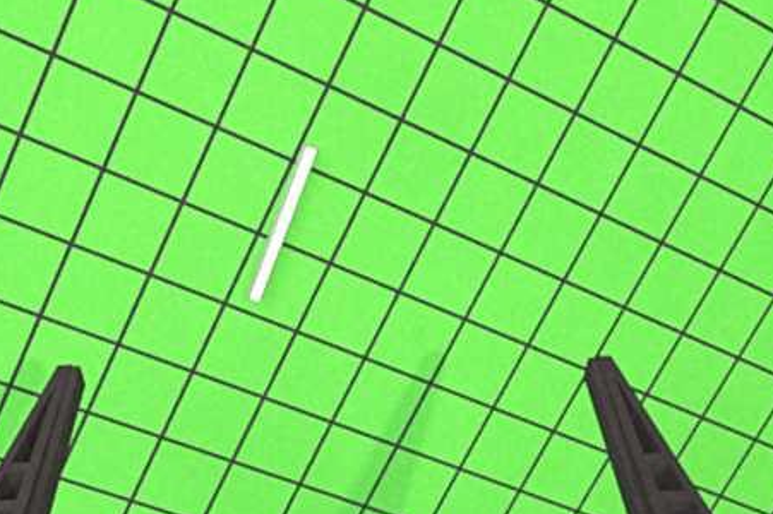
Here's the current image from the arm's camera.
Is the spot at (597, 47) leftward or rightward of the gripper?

right

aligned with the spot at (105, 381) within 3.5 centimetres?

nope

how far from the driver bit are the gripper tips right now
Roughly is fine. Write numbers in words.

four centimetres

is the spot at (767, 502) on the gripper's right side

yep

